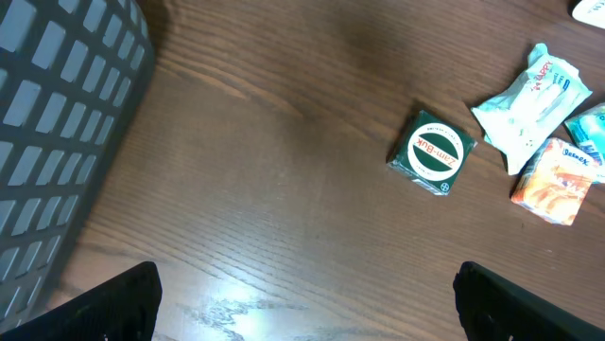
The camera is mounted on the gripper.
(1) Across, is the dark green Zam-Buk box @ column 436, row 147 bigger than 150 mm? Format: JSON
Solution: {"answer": false}
